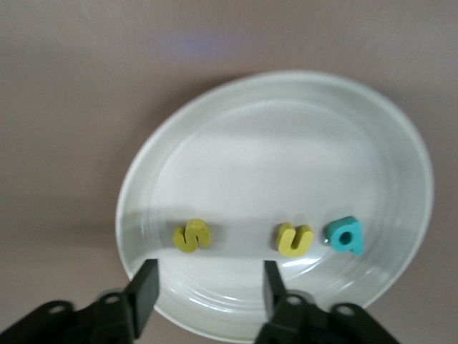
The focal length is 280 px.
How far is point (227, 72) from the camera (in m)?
0.158
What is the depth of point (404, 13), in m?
0.153
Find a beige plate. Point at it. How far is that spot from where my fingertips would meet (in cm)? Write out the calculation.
Where the fingertips would meet: at (212, 274), depth: about 16.4 cm
Beige plate: at (214, 115), depth: about 15.5 cm
Ahead = object depth - fingertip depth = 15.5 - 16.4 = -0.9 cm
Right of the fingertips: about 0.2 cm
Down from the fingertips: about -9.2 cm
Distance = sqrt(ahead^2 + right^2 + down^2) = sqrt((-0.9)^2 + 0.2^2 + (-9.2)^2) = 9.2 cm
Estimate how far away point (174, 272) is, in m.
0.201
